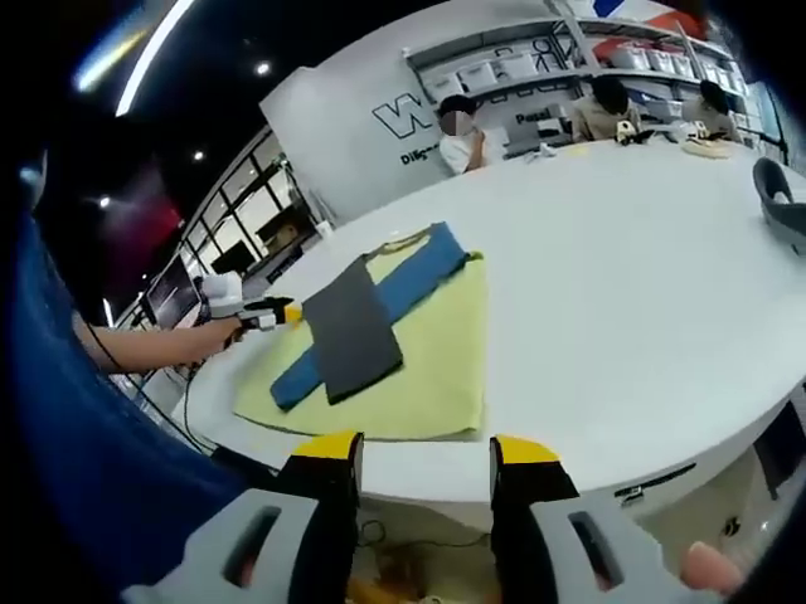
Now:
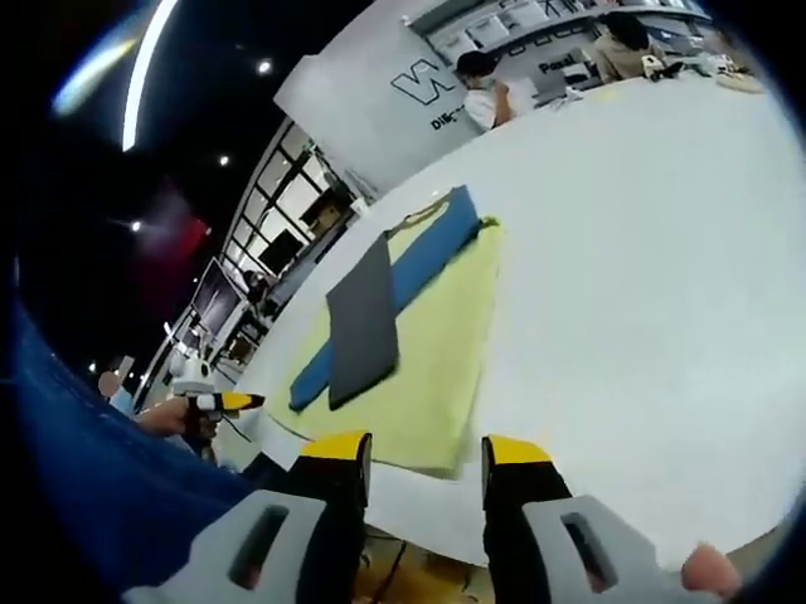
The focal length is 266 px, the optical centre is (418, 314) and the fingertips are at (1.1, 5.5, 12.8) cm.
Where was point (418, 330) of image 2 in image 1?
[417, 337]
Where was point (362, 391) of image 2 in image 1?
[365, 386]
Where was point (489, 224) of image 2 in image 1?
[475, 257]
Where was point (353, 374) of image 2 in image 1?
[350, 372]
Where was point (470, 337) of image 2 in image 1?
[473, 346]
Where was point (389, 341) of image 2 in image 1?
[389, 344]
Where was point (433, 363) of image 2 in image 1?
[439, 364]
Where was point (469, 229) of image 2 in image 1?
[456, 260]
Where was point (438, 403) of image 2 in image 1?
[449, 397]
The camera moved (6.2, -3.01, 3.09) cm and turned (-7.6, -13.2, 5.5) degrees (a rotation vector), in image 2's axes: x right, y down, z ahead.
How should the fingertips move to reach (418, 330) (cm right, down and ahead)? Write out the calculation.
Match in image 1: (417, 337)
Lens distortion: small
Corrected for the turn = (417, 337) rotated by (7.6, 13.2, -5.5) degrees = (480, 299)
Shift in x = 480 − 418 = 62 px
Pixels from centre = 480 − 418 = 62 px
Depth = (focal length × move right − pixels from centre × move ahead) ÷ shift = (266 × 6.2 − 62 × 3.09) ÷ 62 = (1649.2 − 191.58) ÷ 62 = 1457.62 ÷ 62 = 23.5 cm
Right of the camera = (x − centre x) × depth ÷ focal length = (418 − 418) × 23.5 ÷ 266 = 0.0 cm
Down from the camera = (y − centre y) × depth ÷ focal length = (330 − 314) × 23.5 ÷ 266 = 1.4 cm
Offset = (right, down, depth) − fingertips = (0.0, 1.4, 23.5) − (1.1, 5.5, 12.8) = (-1.1, -4.1, 10.7) cm
If I closed now, would that point be between the fingertips? no
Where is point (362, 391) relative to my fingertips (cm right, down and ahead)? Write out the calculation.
Match in image 1: (365, 386)
Lens distortion: small
Corrected for the turn = (365, 386) rotated by (7.6, 13.2, -5.5) degrees = (433, 350)
Shift in x = 433 − 362 = 71 px
Pixels from centre = 433 − 418 = 15 px
Depth = (focal length × move right − pixels from centre × move ahead) ÷ shift = (266 × 6.2 − 15 × 3.09) ÷ 71 = (1649.2 − 46.35) ÷ 71 = 1602.85 ÷ 71 = 22.6 cm
Right of the camera ≈ -5.0 cm
Down from the camera ≈ 6.8 cm
Offset = (right, down, depth) − fingertips = (-5.0, 6.8, 22.6) − (1.1, 5.5, 12.8) = (-6.1, 1.3, 9.8) cm
If I closed now, would that point be between the fingertips? no
